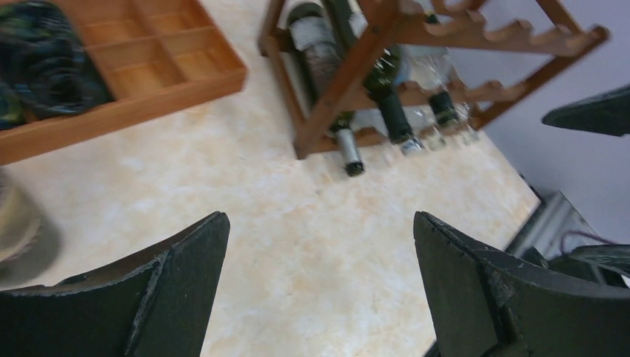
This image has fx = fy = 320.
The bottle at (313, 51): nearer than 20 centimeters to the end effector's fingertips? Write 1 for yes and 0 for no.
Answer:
0
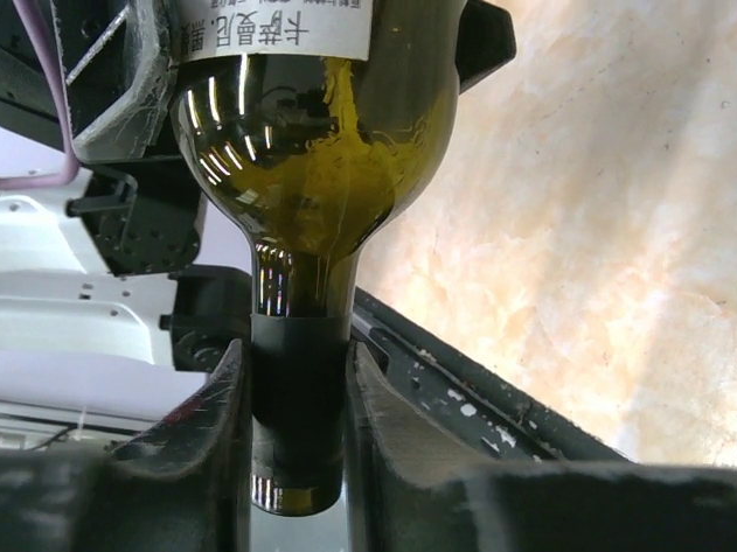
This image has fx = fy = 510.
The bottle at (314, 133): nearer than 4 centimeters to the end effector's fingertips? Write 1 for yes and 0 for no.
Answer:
0
